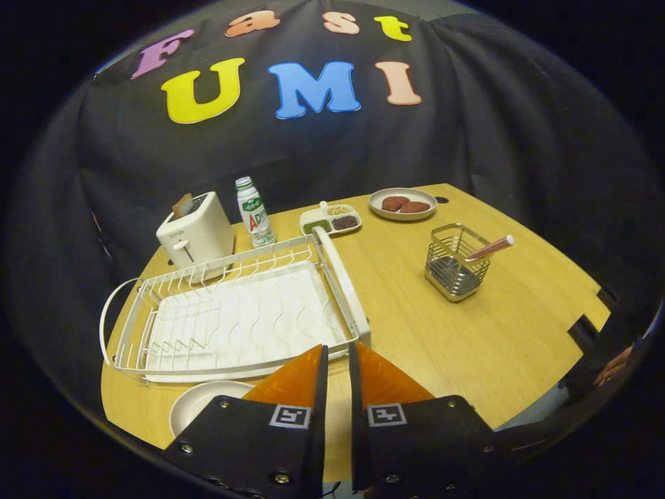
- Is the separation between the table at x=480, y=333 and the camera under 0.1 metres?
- no
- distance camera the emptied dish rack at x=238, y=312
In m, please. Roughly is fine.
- 0.36 metres
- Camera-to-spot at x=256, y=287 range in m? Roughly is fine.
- 0.42 metres
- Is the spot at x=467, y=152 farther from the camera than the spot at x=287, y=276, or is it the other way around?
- the spot at x=467, y=152
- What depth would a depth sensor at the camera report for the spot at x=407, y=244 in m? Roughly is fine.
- 0.48 metres
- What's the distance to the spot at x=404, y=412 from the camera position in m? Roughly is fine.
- 0.06 metres
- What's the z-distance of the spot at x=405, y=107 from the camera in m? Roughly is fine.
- 0.78 metres
